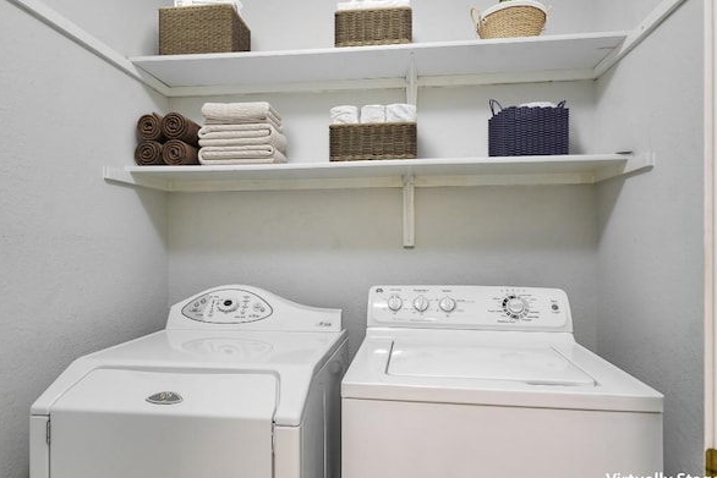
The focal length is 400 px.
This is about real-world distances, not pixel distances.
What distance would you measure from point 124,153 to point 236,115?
471 mm

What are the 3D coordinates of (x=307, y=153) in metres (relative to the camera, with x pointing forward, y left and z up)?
(1.84, 0.23, 0.39)

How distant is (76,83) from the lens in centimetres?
134

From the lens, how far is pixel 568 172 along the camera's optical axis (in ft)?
5.43

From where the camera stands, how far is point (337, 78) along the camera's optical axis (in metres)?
1.77

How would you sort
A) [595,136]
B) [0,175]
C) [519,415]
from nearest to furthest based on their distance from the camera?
[519,415]
[0,175]
[595,136]

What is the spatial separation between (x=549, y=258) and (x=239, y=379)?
1.34 metres

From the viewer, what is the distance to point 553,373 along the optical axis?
1026mm

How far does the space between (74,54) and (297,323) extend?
1.17m

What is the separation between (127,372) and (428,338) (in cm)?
92

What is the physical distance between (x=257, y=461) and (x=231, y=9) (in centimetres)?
157

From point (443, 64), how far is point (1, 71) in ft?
4.62

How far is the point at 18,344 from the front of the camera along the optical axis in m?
1.14

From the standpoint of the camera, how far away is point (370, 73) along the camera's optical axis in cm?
171

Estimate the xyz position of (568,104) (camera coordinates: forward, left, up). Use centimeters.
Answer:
(170, -89, 57)

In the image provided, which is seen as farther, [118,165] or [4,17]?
[118,165]

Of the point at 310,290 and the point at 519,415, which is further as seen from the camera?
the point at 310,290

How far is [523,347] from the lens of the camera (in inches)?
51.2

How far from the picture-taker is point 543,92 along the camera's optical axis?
1704 mm

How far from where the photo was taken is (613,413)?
33.6 inches

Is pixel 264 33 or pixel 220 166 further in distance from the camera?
pixel 264 33

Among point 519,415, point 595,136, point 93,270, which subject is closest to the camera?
point 519,415

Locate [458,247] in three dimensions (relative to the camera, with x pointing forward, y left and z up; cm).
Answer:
(175, -44, -4)
